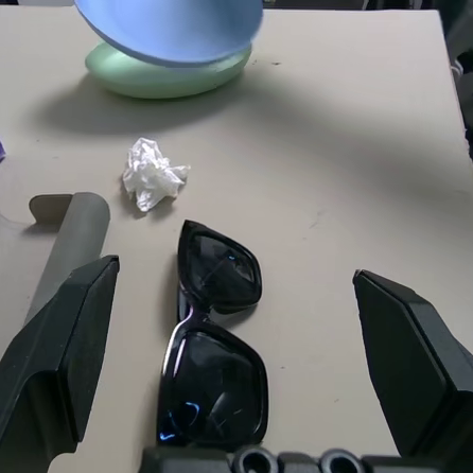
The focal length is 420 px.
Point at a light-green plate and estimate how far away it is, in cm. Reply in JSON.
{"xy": [168, 75], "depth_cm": 42.0}
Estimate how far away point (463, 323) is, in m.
0.234
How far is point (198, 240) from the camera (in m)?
0.265
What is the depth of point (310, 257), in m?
0.278
